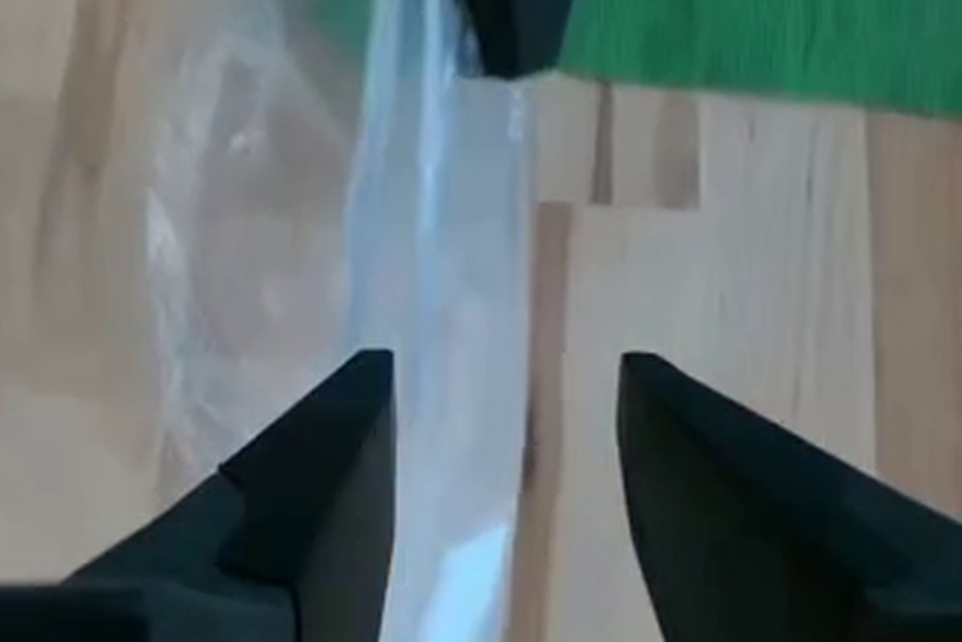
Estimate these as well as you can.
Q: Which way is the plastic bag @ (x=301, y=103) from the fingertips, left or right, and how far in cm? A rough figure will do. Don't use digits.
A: Left five centimetres.
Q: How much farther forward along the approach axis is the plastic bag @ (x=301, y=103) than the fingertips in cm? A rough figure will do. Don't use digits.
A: Sixteen centimetres.
